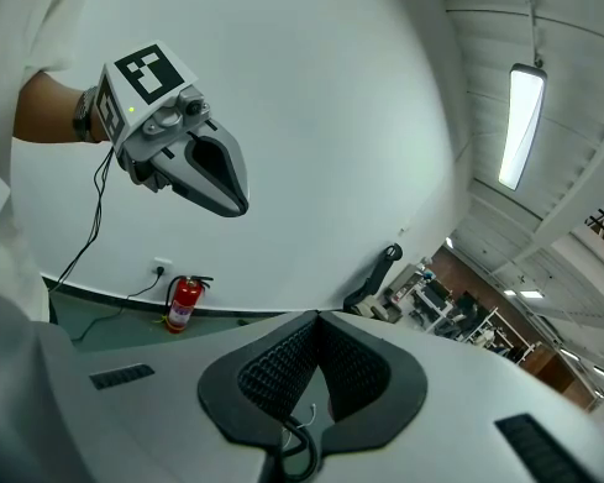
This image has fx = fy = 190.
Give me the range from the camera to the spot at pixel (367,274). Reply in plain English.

Maybe 1950mm.

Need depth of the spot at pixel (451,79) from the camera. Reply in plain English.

That's 768mm.

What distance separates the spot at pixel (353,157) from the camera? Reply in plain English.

Estimated at 909mm.

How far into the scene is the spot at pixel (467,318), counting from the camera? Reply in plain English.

Roughly 4317mm.

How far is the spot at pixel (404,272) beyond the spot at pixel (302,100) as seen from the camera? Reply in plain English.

By about 1923mm.

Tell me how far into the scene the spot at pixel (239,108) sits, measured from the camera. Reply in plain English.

Estimated at 562mm.

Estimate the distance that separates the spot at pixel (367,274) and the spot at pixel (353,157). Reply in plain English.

Estimated: 1392mm.

